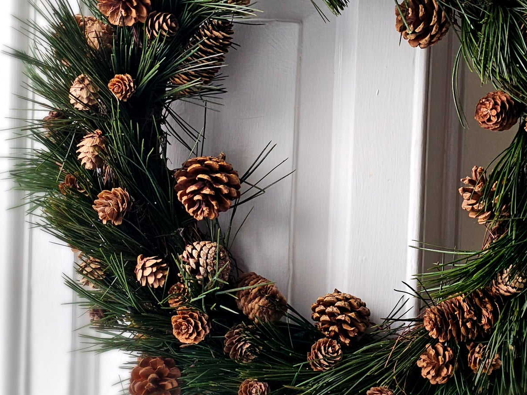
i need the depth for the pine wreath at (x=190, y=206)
around 0.631m
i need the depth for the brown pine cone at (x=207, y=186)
around 0.632m
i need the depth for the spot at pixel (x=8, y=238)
around 0.770m
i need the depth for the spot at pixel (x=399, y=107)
around 0.706m
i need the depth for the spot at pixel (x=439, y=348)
around 0.621m
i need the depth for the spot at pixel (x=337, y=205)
around 0.721m
